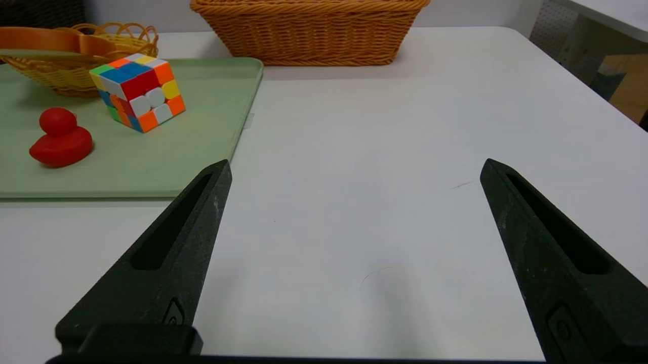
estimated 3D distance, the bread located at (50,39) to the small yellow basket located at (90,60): 4.7 centimeters
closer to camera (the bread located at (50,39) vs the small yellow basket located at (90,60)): The bread
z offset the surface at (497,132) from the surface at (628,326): 26.1 centimeters
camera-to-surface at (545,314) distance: 8.0 centimeters
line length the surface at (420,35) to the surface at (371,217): 41.1 centimeters
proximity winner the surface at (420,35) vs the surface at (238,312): The surface at (238,312)
